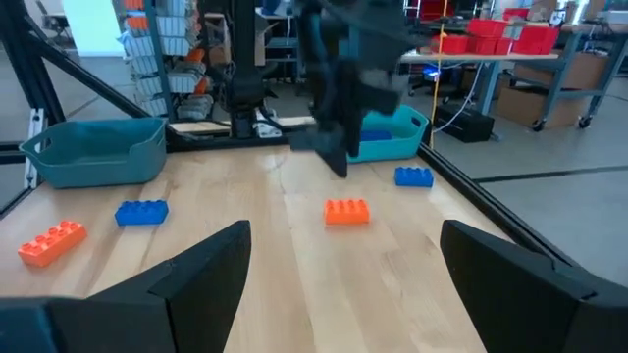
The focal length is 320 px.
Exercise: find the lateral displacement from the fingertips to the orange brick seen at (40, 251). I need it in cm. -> Left by 33.5 centimetres.
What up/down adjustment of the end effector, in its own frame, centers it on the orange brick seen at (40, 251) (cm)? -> Down by 15.4 centimetres.
